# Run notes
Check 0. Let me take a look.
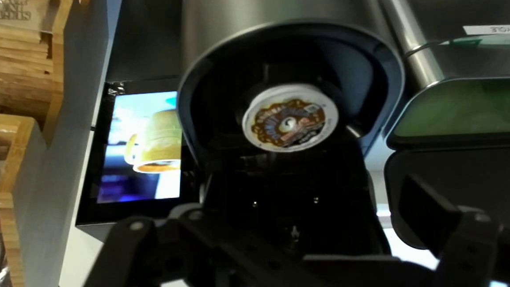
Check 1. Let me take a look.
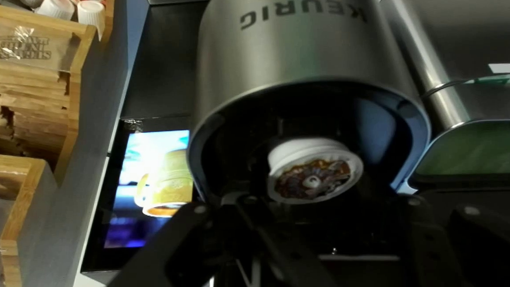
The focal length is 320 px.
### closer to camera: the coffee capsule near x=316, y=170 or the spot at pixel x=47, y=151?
the coffee capsule near x=316, y=170

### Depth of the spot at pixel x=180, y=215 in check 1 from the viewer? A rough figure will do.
approx. 11 cm

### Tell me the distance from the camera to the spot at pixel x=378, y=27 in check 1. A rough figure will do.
approx. 15 cm

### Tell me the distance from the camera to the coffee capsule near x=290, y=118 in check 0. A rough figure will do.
approx. 17 cm

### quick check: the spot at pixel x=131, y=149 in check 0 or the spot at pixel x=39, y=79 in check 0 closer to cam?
the spot at pixel x=131, y=149 in check 0

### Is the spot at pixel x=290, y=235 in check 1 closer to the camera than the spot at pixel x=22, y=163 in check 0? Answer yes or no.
yes

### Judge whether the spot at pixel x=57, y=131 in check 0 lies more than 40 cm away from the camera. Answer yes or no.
no

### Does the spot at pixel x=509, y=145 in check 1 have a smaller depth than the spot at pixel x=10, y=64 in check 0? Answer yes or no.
no

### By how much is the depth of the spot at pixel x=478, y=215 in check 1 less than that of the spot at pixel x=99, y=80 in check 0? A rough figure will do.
24 cm

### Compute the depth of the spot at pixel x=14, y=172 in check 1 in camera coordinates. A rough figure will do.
approx. 20 cm

